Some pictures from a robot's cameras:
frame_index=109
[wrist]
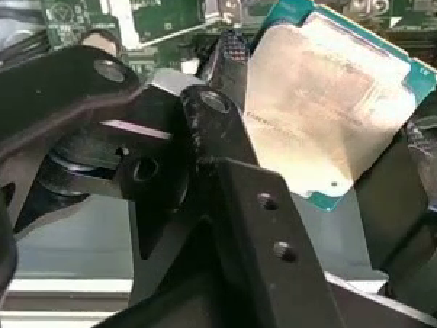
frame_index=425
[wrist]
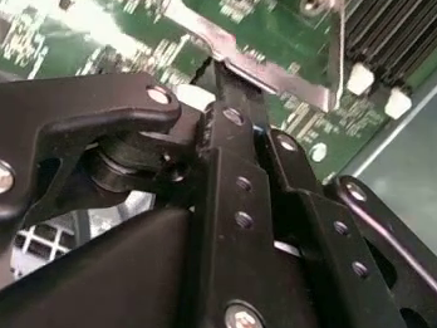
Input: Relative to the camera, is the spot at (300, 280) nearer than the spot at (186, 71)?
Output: Yes.
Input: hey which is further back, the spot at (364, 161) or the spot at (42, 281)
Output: The spot at (364, 161).
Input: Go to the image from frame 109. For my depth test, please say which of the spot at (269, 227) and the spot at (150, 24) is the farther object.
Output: The spot at (150, 24).
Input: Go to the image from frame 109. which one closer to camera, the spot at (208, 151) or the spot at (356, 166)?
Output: The spot at (208, 151).
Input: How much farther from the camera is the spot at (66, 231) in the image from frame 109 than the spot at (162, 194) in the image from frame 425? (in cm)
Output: 17 centimeters.
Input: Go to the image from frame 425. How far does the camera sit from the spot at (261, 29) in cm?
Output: 20 centimeters.
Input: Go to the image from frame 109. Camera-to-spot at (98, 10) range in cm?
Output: 33 centimeters.
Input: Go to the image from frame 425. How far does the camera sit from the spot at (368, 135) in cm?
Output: 23 centimeters.
